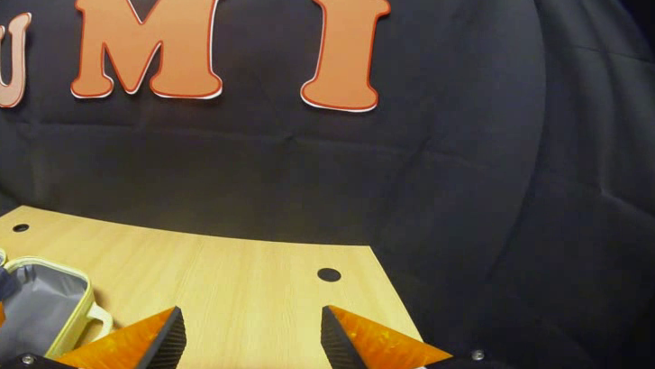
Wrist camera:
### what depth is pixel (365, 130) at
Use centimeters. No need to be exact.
60 cm

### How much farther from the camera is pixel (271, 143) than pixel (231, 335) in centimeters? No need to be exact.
19 cm

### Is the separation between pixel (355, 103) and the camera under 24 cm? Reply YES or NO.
NO

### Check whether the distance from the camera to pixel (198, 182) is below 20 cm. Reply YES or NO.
NO

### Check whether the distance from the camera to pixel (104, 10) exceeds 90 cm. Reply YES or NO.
NO

